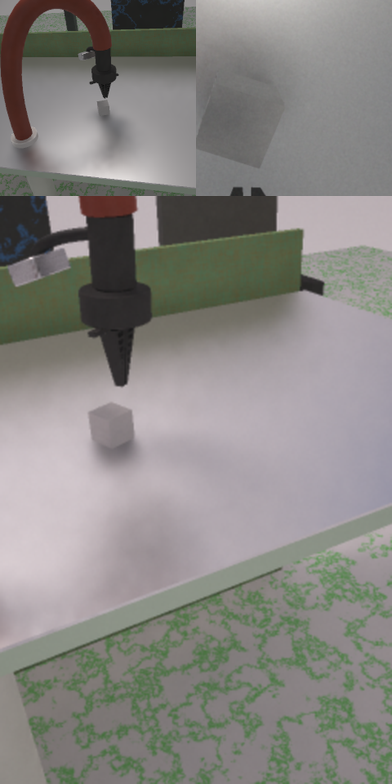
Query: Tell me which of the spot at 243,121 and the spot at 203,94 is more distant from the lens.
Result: spot at 203,94
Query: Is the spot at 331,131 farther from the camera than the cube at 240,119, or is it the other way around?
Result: spot at 331,131
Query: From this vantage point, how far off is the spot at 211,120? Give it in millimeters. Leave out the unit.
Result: 163
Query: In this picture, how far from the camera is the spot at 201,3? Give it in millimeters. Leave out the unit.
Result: 182
